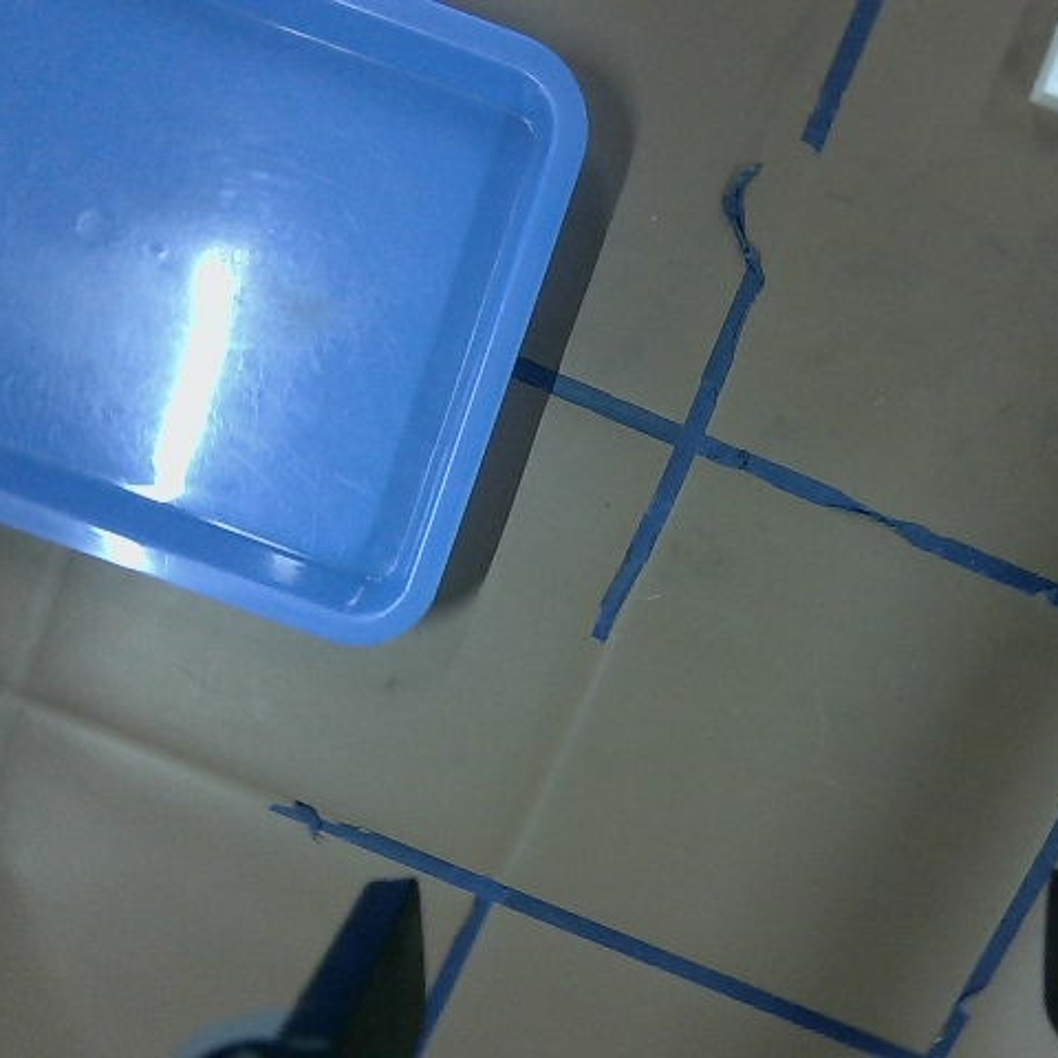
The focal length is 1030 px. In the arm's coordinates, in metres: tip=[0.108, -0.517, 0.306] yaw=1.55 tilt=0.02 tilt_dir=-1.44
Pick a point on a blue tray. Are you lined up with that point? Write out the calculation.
Blue tray: at (247, 230)
Where the gripper would land: (693, 577)
Offset right in the picture ≈ -0.191 m
Offset up in the picture ≈ 0.159 m
Picture right, in the arm's axes = (cos(yaw), sin(yaw)) = (cos(1.55), sin(1.55)) = (0.021, 1.000)
Picture up, in the arm's axes = (-sin(yaw), cos(yaw)) = (-1.000, 0.021)
Move = offset right * picture right + offset up * picture up = -0.191 * (0.021, 1.000) + 0.159 * (-1.000, 0.021) = (-0.163, -0.188) m
New position = tip + move = (0.108, -0.517) + (-0.163, -0.188) = (-0.055, -0.705) m
Distance to move = sqrt((-0.163)^2 + (-0.188)^2) = 0.249 m
Lined up (within 0.02 m)? 0.249 >= 0.02, so no
